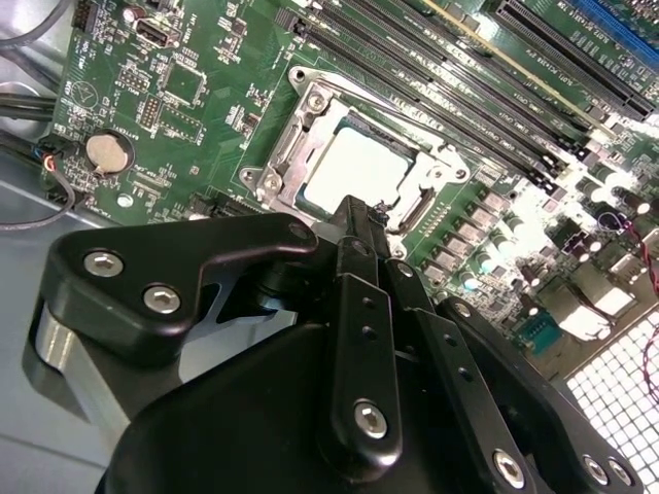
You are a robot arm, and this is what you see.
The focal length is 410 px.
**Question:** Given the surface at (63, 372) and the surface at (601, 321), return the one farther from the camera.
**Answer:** The surface at (601, 321)

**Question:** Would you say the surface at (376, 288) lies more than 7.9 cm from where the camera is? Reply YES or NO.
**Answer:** YES

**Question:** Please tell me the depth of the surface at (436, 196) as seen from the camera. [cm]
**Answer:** 21.1 cm

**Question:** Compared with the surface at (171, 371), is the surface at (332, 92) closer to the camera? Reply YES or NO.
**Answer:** NO

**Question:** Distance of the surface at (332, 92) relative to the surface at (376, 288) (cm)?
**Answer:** 11.8 cm

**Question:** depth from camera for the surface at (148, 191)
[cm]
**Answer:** 21.7 cm

